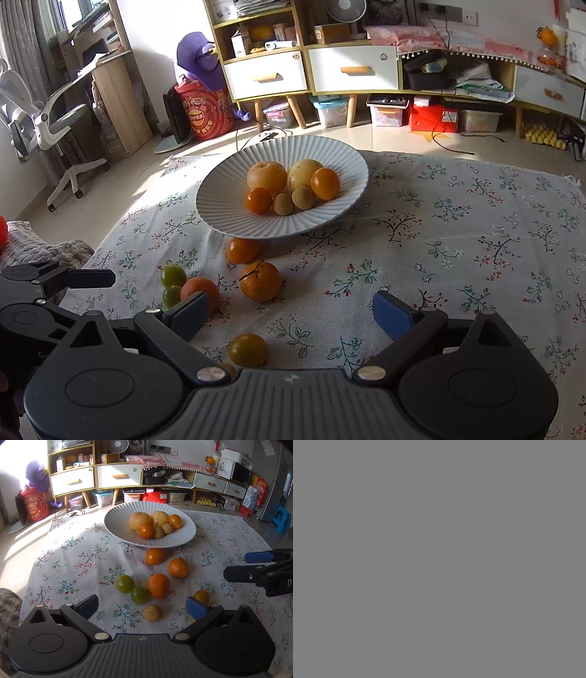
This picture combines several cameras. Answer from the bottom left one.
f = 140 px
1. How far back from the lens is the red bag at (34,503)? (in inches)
Roughly 32.9 in from the viewpoint.
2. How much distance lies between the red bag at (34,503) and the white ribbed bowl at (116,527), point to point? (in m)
Around 1.152 m, point to point.
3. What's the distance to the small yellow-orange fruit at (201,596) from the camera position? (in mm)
It's about 189 mm away.
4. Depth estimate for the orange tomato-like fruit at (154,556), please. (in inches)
That's 9.6 in.
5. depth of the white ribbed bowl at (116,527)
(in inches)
Maybe 11.1 in.
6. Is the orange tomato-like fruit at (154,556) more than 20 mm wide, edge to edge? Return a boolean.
true
